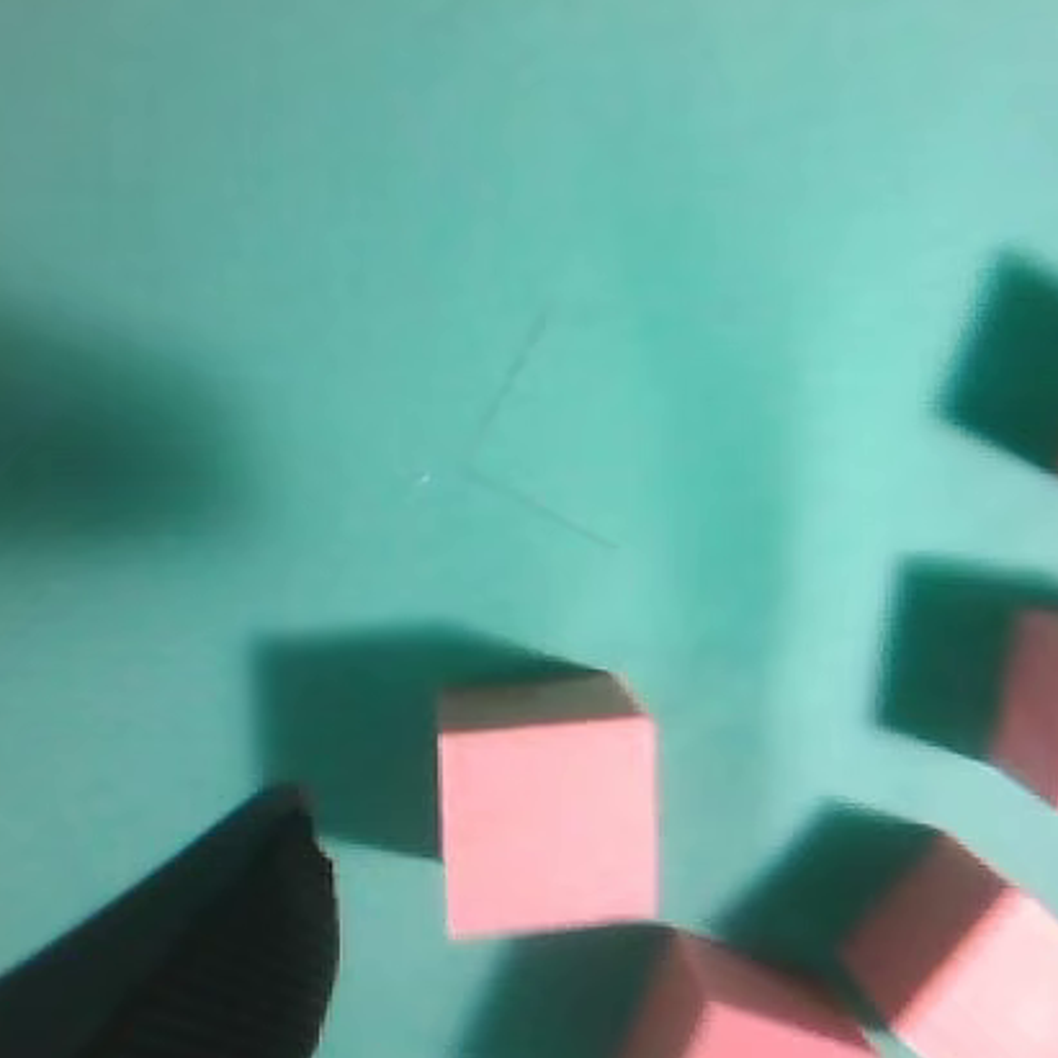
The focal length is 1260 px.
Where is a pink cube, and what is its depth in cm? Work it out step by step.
Position in the image: (547, 760)
Edge pixels: (540, 682), (558, 926)
Apparent size = √((558 - 540)² + (926 - 682)²) = 245 px
Physical size ≈ 3.6 cm
Depth = focal length × physical size / apparent size = 1260 × 3.6 / 245 = 18.5 cm
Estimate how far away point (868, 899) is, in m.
0.223
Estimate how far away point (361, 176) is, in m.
0.188
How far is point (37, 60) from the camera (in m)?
0.177
